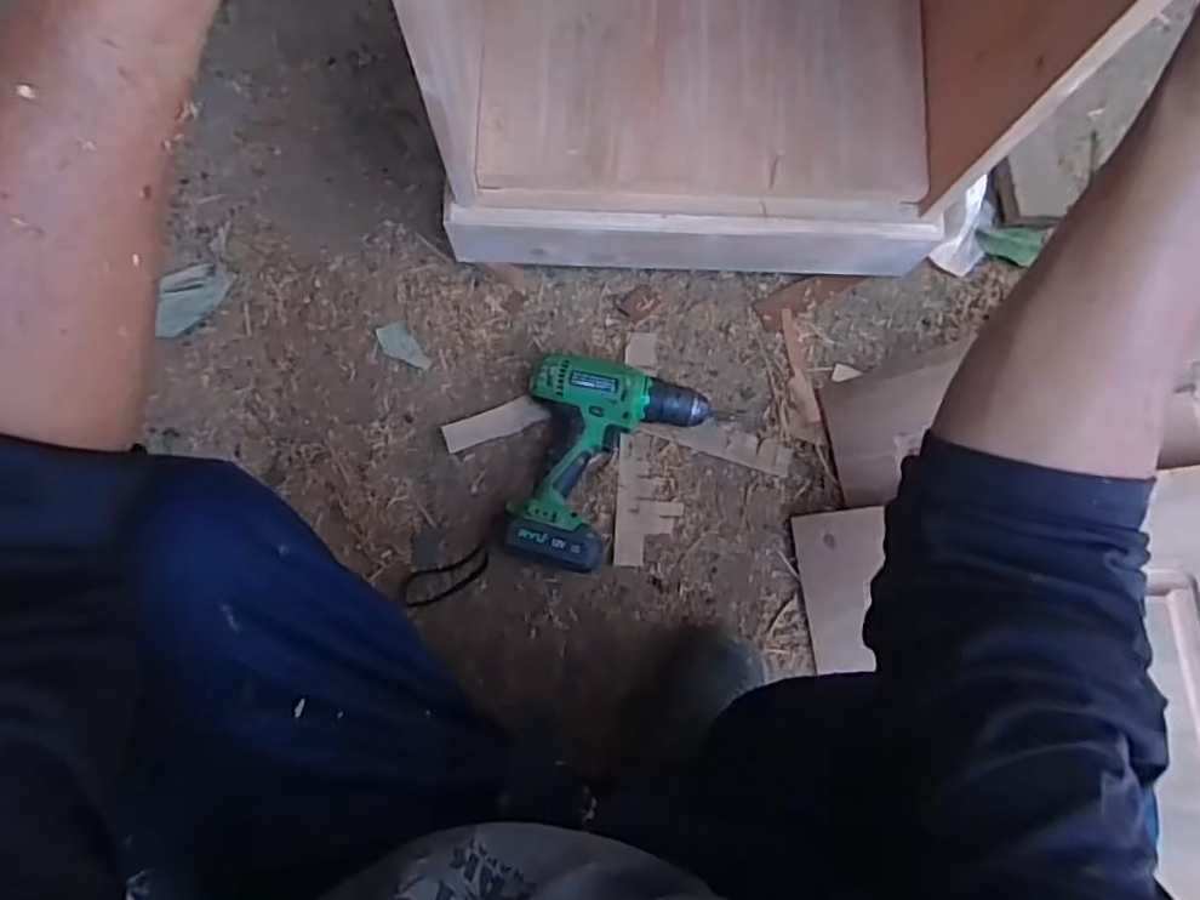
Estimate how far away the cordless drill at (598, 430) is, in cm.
72.0
